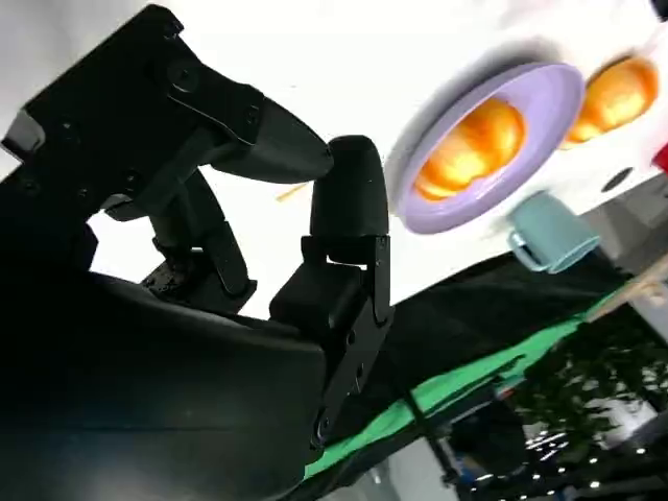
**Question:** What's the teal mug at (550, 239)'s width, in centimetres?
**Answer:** I'd say 11.4 centimetres.

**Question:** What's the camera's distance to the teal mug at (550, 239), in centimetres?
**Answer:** About 53.9 centimetres from the camera.

